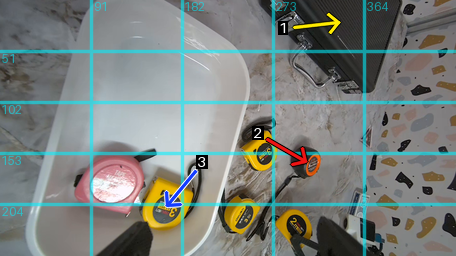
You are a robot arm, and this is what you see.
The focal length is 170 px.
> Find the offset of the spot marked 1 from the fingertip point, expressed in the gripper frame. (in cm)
Reaching the spot marked 1 means the fingers travel 17 centimetres right, 11 centimetres up and 26 centimetres forward.
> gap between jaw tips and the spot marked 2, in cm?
From the end effector fingertips to the spot marked 2 it is 28 centimetres.
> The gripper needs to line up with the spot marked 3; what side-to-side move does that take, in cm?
The arm's lateral step to align the jaws with the spot marked 3 is 9 centimetres left.
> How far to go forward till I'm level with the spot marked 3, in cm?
Counting only the direction the gripper points, the spot marked 3 is ahead of the jaw tips by 10 centimetres.
